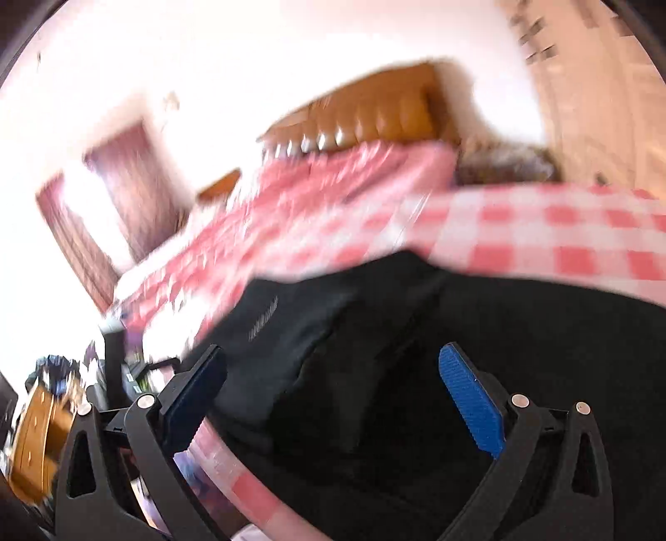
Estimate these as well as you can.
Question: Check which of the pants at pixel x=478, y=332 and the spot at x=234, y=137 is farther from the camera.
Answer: the spot at x=234, y=137

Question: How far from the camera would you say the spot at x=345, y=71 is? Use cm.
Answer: 145.5 cm

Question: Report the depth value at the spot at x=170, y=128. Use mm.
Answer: 2814 mm

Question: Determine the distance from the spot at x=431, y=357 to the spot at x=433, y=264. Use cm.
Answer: 12.6 cm

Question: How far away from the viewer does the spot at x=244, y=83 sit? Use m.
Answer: 1.904 m

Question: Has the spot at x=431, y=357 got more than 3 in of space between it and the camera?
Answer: yes

